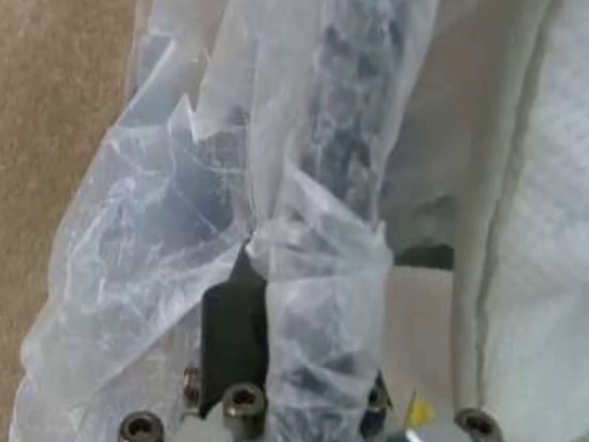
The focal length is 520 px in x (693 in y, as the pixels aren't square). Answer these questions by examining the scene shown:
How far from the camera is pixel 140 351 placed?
0.15 m

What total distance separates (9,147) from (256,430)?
0.40 m

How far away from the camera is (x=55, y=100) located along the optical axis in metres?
0.44

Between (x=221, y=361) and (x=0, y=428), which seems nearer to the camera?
(x=221, y=361)

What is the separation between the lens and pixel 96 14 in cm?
46.9

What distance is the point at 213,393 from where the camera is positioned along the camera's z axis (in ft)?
0.36

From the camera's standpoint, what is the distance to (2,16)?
0.44 meters

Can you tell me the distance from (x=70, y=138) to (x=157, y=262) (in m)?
0.32

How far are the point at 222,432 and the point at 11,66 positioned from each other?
0.44 meters

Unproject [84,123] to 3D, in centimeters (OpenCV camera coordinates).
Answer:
(-18.2, -6.4, 43.6)

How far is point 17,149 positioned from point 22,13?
0.335ft

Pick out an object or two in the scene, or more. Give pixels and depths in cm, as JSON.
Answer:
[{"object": "bag liner", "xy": [160, 241], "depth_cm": 15.8}]

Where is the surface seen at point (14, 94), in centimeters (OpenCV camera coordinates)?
(-24.2, -8.4, 42.8)

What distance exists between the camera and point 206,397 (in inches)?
4.25

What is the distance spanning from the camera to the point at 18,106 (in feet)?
1.40

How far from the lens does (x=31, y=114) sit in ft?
1.40
